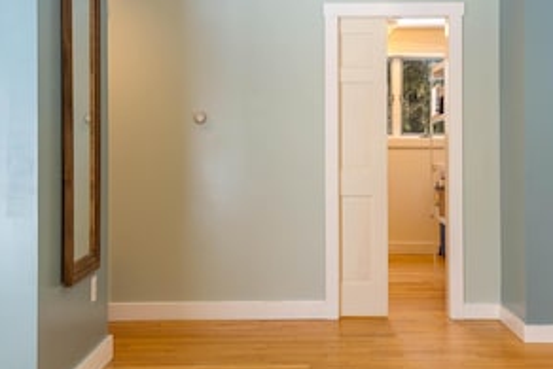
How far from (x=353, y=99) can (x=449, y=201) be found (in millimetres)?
913

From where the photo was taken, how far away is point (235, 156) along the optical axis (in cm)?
480

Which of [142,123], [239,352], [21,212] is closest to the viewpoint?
[21,212]

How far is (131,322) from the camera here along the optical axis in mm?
4807

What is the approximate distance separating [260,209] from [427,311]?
133 cm

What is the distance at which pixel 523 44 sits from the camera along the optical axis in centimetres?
420

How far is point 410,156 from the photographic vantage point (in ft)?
25.2

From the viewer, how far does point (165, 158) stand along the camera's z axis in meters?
4.81

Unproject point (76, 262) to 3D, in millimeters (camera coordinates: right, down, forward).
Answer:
(-864, 335, 3328)

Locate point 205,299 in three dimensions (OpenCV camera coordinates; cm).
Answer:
(-45, 73, 484)

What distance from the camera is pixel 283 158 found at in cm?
480

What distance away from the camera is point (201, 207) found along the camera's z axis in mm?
4813

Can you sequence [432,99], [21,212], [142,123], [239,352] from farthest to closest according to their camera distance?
[432,99] → [142,123] → [239,352] → [21,212]

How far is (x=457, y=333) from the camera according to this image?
174 inches

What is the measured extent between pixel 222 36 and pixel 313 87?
2.17 feet

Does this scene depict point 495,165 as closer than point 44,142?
No

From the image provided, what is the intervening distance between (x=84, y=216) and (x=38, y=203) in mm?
547

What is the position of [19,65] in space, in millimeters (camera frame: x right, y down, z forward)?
(-964, -451, 2873)

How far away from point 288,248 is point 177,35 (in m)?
1.53

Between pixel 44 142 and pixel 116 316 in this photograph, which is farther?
pixel 116 316

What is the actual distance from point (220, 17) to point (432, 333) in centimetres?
234

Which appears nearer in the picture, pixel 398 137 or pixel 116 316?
pixel 116 316

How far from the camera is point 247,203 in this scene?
4.81 m
